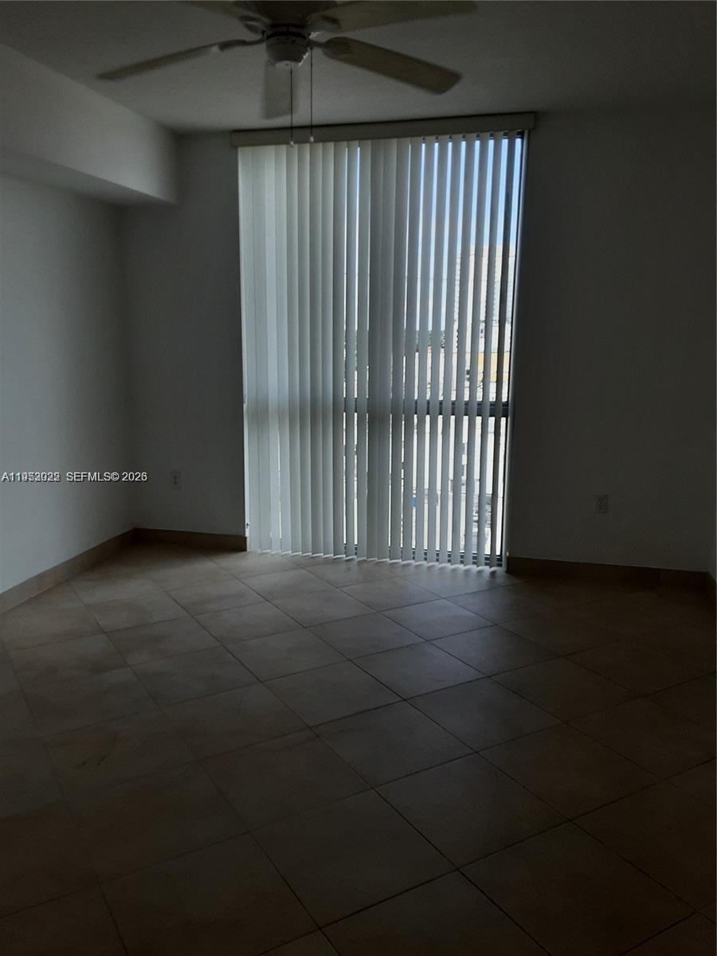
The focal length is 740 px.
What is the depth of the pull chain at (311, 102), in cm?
248.6
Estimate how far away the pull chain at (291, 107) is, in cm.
250.2
